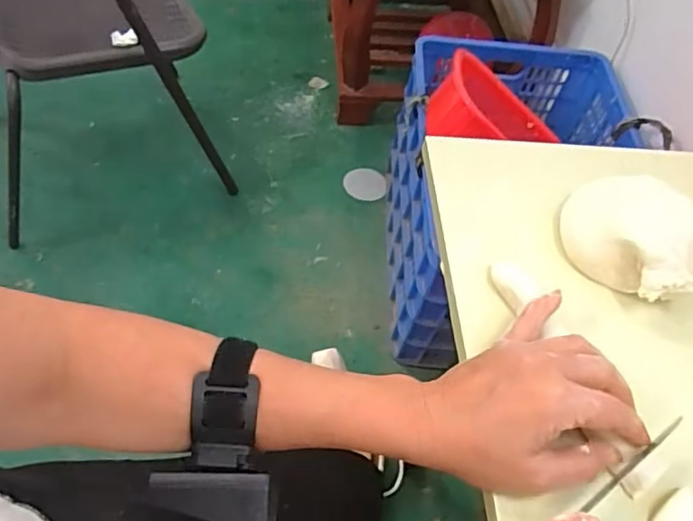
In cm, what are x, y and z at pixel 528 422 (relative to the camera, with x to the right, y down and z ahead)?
(9.0, 8.1, 29.8)

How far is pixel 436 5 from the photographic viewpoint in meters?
1.849

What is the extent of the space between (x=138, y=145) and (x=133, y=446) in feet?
4.115

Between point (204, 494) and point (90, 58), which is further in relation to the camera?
point (90, 58)

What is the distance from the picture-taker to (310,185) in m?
1.397

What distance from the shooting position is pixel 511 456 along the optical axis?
301 millimetres

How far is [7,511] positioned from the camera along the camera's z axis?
1.317 feet

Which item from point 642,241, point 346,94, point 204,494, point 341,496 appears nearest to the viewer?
point 204,494

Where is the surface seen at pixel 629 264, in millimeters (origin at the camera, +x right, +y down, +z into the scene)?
(186, 2, 401)

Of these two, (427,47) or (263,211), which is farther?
(263,211)

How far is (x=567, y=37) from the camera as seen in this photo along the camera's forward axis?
137.8cm

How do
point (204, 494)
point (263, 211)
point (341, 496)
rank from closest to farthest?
point (204, 494) < point (341, 496) < point (263, 211)

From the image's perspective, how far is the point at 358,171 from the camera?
142.3 centimetres

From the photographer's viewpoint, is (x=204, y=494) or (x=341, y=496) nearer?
(x=204, y=494)

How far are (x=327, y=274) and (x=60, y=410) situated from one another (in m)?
0.984

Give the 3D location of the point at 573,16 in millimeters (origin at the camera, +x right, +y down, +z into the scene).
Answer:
(501, -544, 1338)

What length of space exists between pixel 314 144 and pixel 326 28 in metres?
0.505

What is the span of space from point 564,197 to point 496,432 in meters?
0.218

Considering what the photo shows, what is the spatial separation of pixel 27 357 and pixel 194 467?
0.347 feet

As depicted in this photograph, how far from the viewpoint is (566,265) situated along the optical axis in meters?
0.420

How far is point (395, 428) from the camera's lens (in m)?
0.312

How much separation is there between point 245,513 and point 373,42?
5.016ft

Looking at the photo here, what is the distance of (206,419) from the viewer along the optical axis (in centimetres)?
30.3
